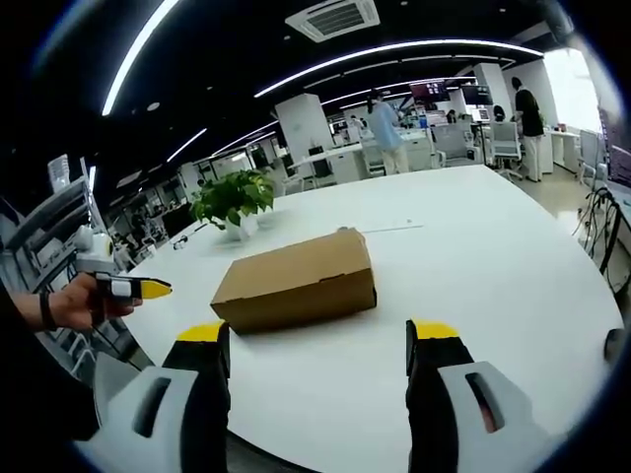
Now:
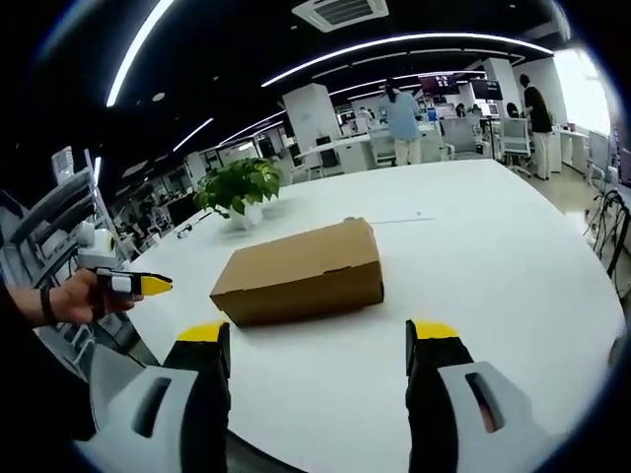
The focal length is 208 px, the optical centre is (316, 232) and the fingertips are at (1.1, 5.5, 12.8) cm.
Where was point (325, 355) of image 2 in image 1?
[322, 358]
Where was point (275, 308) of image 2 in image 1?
[273, 315]
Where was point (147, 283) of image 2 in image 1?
[147, 287]
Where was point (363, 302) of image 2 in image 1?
[356, 307]
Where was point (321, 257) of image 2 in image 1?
[317, 266]
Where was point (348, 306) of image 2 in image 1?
[342, 312]
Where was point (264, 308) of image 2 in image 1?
[263, 316]
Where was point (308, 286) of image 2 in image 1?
[304, 293]
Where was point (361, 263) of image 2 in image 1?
[355, 271]
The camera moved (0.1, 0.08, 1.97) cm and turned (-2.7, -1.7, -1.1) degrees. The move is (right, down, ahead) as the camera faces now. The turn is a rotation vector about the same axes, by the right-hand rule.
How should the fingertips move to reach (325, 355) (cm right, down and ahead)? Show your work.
In image 1: (322, 358)
Lens distortion: too large to triangulate
Depth ≈ 26.5 cm
Right of the camera ≈ 1.4 cm
Down from the camera ≈ 17.8 cm
Offset = (right, down, depth) - fingertips = (1.4, 17.8, 26.5) - (1.1, 5.5, 12.8) = (0.3, 12.3, 13.7) cm
Between the fingers? no
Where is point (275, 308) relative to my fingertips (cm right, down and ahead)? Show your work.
In image 1: (273, 315)
Lens distortion: small
Without the rotation = (273, 315) rotated by (2.7, 1.7, 1.1) degrees = (279, 303)
Parallax in y = 303 - 308 = -5 px, too small to triangulate
Depth ≈ 33.1 cm
Right of the camera ≈ -6.9 cm
Down from the camera ≈ 12.9 cm
Offset = (right, down, depth) - fingertips = (-6.9, 12.9, 33.1) - (1.1, 5.5, 12.8) = (-8.0, 7.4, 20.3) cm
Between the fingers? no
